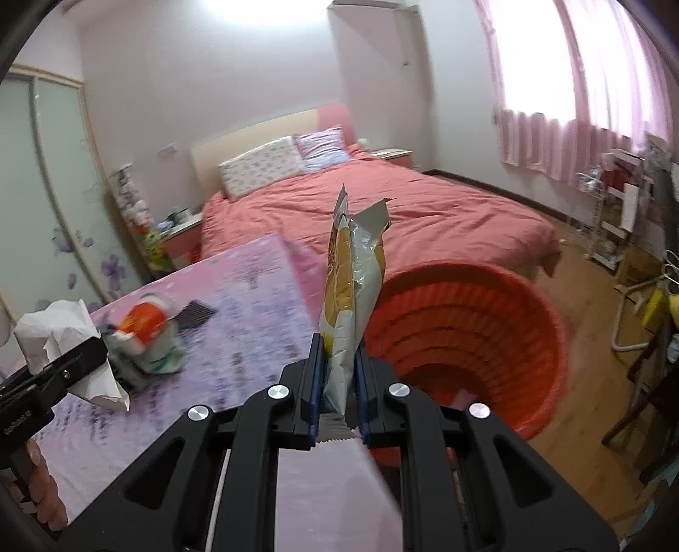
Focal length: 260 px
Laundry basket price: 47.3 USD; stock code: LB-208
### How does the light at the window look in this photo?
The window is very bright and washed out by the daylight coming through it.

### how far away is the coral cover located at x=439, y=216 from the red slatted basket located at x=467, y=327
2.5 ft.

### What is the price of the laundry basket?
The laundry basket costs 47.3 USD.

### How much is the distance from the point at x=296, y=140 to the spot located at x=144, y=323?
7.2 ft.

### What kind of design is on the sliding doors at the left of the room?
The pale doors are decorated with purple flowers.

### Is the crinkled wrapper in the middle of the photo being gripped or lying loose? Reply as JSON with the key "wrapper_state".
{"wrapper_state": "gripped"}

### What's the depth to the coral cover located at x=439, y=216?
3.4 ft.

